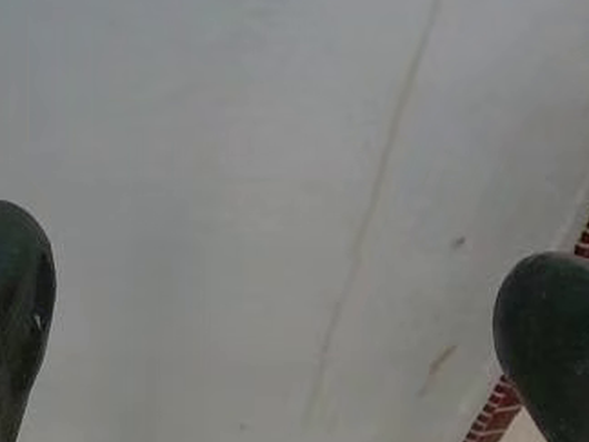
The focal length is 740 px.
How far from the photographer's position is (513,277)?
10.7 centimetres

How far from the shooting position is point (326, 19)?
60.6cm

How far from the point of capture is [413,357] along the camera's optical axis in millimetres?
926

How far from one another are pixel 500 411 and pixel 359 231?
0.42m

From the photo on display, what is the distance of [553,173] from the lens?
0.84 metres

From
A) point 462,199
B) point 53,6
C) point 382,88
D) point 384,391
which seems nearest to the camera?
point 53,6

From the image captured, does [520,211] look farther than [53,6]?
Yes

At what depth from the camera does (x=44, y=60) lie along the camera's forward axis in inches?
20.89

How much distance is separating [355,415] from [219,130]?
0.48 metres

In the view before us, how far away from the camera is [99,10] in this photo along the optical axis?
527mm

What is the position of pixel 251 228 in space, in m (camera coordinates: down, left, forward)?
(0.007, 0.041, 0.705)

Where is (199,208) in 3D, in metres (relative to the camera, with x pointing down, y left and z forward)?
(-0.011, 0.086, 0.663)

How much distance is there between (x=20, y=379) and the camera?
85mm

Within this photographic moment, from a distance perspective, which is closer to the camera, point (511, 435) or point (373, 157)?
point (373, 157)

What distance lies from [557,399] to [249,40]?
0.53 meters

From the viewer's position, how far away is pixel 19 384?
3.36 inches

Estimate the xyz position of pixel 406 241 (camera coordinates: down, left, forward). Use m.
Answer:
(0.022, -0.120, 0.807)

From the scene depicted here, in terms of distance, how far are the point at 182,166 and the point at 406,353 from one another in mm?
426

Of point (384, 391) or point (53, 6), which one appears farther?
point (384, 391)

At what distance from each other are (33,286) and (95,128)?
1.673ft

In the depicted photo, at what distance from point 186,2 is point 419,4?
0.676ft

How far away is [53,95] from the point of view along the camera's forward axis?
548mm

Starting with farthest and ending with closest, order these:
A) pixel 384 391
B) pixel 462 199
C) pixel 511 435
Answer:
pixel 511 435 > pixel 384 391 > pixel 462 199
